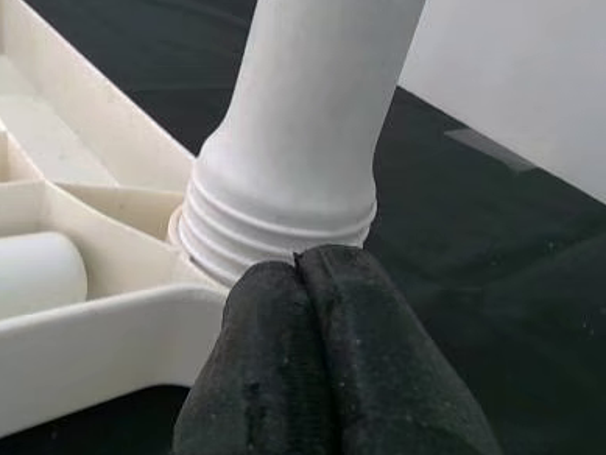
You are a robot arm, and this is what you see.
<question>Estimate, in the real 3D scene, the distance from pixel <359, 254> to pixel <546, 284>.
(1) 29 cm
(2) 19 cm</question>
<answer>(1)</answer>
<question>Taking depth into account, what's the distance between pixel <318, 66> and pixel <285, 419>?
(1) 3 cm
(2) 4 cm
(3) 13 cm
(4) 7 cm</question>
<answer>(3)</answer>
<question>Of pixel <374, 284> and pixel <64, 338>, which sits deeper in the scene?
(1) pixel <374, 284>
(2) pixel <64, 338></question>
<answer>(2)</answer>
